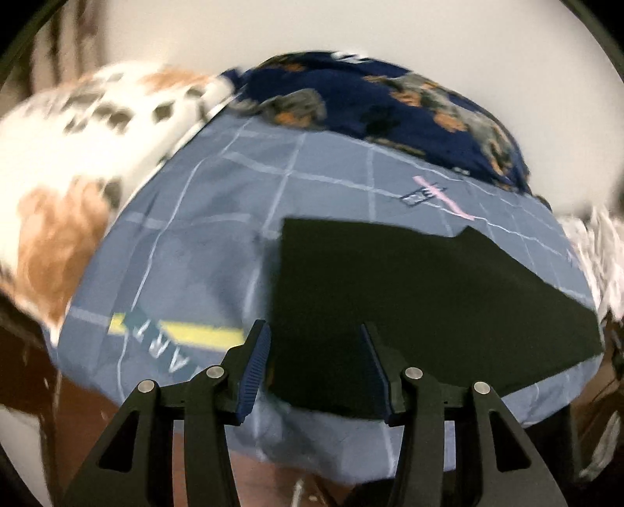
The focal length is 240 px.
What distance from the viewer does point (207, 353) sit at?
0.571 ft

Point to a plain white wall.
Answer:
(468, 47)

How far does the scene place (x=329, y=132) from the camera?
399 millimetres

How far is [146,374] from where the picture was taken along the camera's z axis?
0.489ft

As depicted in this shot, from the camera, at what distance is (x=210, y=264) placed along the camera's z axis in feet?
0.707

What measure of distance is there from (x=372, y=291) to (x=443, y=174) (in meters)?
0.400

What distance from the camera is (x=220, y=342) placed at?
18.1cm

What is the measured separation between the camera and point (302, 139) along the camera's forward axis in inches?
14.70

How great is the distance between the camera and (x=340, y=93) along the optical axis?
372 millimetres

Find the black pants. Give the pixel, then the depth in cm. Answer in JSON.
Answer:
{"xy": [421, 304], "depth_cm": 16.5}

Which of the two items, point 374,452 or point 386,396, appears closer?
point 386,396

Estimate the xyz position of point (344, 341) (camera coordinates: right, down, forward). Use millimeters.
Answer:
(20, 49, 146)

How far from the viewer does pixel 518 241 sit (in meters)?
0.357

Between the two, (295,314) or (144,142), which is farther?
(144,142)

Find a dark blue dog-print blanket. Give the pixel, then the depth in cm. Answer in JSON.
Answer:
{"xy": [382, 113], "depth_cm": 38.1}

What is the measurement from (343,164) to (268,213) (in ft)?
0.552

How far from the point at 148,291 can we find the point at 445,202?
1.448ft

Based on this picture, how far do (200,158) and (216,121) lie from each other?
14.9 centimetres

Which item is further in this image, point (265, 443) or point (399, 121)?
point (399, 121)

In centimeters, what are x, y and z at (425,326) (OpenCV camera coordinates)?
(8.2, 4.5, 15.7)

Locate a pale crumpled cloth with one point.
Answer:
[603, 250]

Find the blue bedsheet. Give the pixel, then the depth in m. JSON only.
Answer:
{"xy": [203, 234], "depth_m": 0.234}
